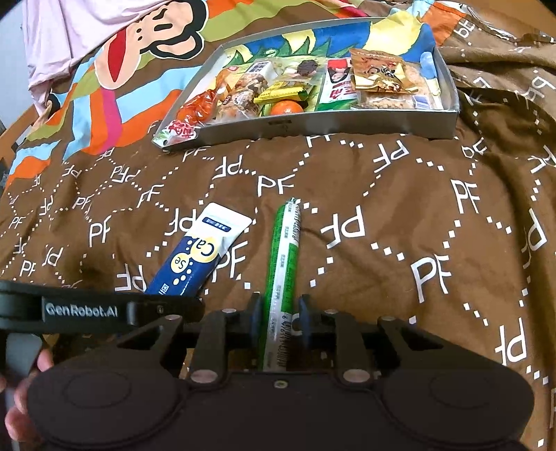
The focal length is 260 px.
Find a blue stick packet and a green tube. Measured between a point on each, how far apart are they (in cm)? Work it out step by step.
Blue stick packet: at (211, 235), depth ≈ 19.0 cm
Green tube: at (282, 263), depth ≈ 15.9 cm
Difference across the image ≈ 5.6 cm
Depth difference = 19.0 − 15.9 = 3.1 cm
Straight-line distance = √(difference across the image² + depth difference²) = √(5.6² + 3.1²) = 6.4 cm
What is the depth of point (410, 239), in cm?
14.5
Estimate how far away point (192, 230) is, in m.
0.197
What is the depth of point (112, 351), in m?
0.058
